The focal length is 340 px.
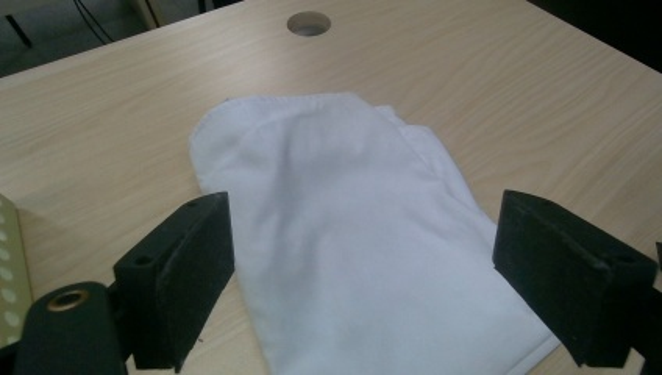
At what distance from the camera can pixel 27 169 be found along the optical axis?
0.266m

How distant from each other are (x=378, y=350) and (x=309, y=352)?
1.49 inches

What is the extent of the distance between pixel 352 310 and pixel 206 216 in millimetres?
139

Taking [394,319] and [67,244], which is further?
[67,244]

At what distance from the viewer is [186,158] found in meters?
0.274

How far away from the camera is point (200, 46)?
355 mm

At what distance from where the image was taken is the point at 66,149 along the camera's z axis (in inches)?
10.91

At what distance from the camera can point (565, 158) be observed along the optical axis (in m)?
0.280

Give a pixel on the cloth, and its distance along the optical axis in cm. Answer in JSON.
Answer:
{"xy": [352, 203], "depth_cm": 23.2}

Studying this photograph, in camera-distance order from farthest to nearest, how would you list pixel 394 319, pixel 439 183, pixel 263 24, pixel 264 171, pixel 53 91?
1. pixel 263 24
2. pixel 53 91
3. pixel 439 183
4. pixel 264 171
5. pixel 394 319

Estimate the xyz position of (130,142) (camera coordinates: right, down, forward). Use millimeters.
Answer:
(-168, -38, 282)

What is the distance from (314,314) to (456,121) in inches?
8.20

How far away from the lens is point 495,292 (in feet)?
0.641

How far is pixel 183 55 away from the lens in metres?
0.347

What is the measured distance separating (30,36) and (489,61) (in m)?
1.847

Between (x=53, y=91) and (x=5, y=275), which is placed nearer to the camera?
(x=5, y=275)

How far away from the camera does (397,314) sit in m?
0.196

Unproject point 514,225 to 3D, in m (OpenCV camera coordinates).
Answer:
(0.048, 0.010, 0.088)
